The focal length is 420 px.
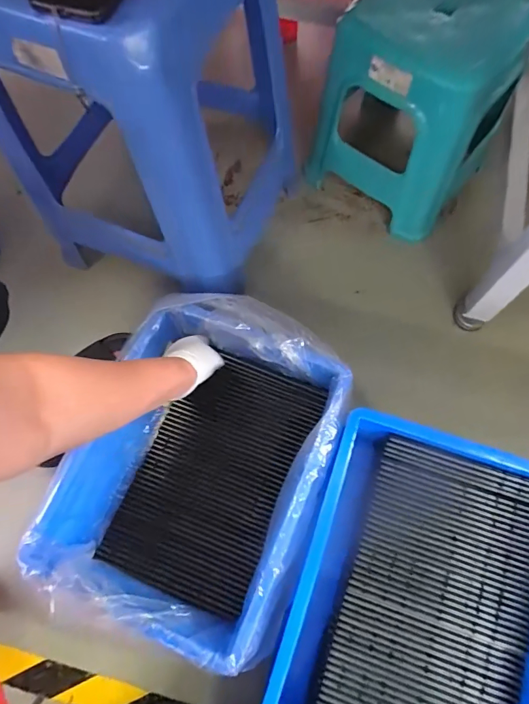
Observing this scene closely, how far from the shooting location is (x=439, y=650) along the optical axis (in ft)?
1.611

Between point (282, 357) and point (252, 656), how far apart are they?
1.236ft

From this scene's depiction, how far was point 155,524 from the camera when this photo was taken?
61.2 cm

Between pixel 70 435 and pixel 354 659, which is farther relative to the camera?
pixel 354 659

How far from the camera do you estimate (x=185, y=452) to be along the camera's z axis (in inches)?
25.51

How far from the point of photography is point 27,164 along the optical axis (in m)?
0.614

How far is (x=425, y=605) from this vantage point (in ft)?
1.661

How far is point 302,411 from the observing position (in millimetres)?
649

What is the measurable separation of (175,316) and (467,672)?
0.597 meters

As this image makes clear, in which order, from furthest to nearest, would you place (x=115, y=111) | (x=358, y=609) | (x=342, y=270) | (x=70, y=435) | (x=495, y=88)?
(x=342, y=270), (x=495, y=88), (x=358, y=609), (x=115, y=111), (x=70, y=435)

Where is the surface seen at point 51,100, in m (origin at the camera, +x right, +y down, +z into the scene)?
(-0.386, -0.456, 0.799)

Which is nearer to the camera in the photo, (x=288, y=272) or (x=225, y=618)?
(x=225, y=618)

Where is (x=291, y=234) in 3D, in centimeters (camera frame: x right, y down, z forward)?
(5.4, -22.5, 82.1)

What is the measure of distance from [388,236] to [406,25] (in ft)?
1.034

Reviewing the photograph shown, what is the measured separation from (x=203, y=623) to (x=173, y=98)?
615 millimetres

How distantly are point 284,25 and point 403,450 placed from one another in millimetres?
882

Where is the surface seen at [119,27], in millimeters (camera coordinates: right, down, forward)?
(-125, -278, 380)

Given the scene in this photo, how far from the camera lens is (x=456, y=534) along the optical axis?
1.753 ft

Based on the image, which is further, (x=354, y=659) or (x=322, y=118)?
(x=322, y=118)

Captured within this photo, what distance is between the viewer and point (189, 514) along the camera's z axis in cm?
61.9

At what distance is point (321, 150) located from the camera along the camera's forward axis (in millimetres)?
758

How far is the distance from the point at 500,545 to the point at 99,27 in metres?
0.710

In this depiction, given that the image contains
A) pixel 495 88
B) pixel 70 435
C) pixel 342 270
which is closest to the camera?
pixel 70 435
